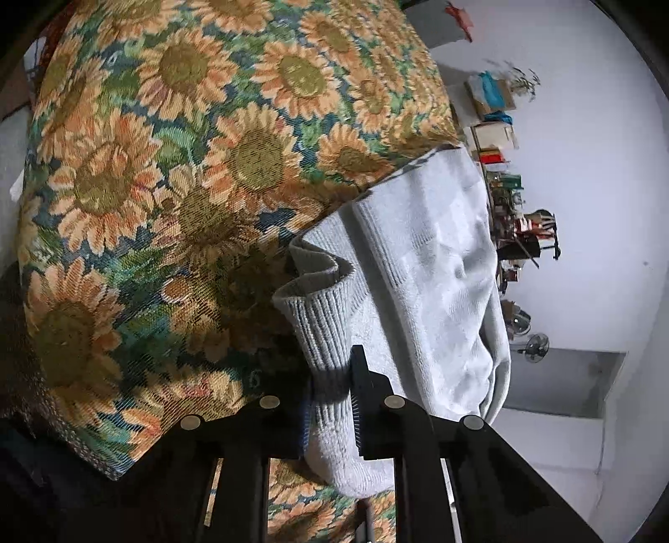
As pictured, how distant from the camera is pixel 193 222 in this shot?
0.402ft

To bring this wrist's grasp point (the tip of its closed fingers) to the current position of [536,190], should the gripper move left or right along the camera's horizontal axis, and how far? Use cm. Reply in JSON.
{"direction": "right", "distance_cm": 177.0}

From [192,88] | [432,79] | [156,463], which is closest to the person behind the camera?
[156,463]

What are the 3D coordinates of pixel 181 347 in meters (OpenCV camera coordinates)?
(-0.078, 0.032, 0.115)

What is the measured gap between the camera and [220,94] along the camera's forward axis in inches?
4.68

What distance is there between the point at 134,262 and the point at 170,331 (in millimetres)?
40

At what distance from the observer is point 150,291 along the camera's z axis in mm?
106

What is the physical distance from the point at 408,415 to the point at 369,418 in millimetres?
13

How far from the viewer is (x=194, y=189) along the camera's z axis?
0.397 feet

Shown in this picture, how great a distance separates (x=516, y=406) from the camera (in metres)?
2.87

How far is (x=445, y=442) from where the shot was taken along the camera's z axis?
2.55 inches

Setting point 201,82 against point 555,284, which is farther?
point 555,284

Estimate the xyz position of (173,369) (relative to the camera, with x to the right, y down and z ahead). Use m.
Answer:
(-0.082, 0.043, 0.110)

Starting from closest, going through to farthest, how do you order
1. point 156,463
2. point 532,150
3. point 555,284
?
point 156,463 → point 532,150 → point 555,284

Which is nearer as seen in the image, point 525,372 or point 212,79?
point 212,79

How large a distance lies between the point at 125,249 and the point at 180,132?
0.07m

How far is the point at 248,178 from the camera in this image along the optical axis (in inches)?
5.72

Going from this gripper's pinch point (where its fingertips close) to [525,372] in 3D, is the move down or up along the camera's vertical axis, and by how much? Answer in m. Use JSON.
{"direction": "down", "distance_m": 1.115}

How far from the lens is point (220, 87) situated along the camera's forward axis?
117mm

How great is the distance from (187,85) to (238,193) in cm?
8.2

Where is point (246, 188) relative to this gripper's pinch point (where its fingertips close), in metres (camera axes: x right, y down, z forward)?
(-0.053, -0.094, 0.014)

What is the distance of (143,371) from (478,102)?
6.959 ft

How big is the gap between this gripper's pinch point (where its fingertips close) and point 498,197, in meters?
2.28

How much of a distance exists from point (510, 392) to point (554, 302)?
1640 mm

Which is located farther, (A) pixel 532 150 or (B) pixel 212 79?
(A) pixel 532 150

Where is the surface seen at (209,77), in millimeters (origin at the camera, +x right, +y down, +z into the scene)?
(-79, -131, 110)

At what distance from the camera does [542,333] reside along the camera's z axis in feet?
7.44
